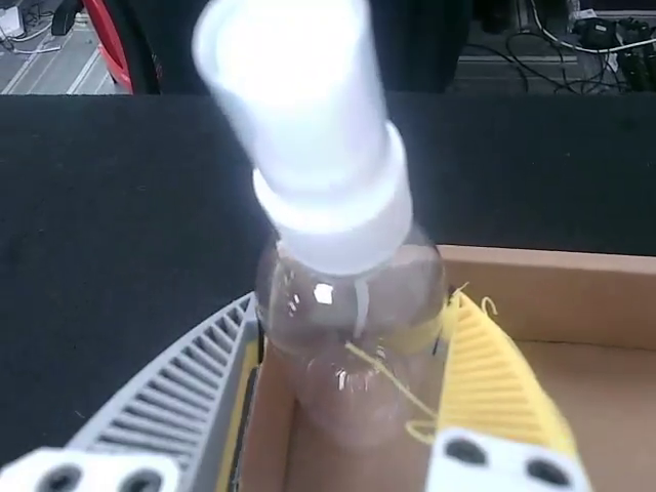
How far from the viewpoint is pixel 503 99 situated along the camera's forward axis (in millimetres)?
241

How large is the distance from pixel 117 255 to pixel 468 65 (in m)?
1.329

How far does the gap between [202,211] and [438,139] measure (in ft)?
0.400

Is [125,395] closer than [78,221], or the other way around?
[125,395]

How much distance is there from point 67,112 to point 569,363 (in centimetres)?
29.2

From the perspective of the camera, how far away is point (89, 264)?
21.8 centimetres

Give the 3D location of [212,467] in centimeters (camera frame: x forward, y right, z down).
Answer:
(8.4, -1.9, 4.1)

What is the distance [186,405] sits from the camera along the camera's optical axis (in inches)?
3.57

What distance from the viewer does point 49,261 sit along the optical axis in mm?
222

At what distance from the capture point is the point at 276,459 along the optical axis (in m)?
0.146

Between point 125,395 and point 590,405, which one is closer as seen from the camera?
point 125,395

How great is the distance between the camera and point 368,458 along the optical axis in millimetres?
154

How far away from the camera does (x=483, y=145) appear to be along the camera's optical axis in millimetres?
228

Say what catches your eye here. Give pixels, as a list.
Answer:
- capped bottle (338, 350)

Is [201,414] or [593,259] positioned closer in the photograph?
[201,414]

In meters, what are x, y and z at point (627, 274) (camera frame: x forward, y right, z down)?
(0.130, 0.086, 0.010)

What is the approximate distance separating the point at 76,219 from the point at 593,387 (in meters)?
0.235

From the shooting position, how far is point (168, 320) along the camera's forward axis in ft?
0.644
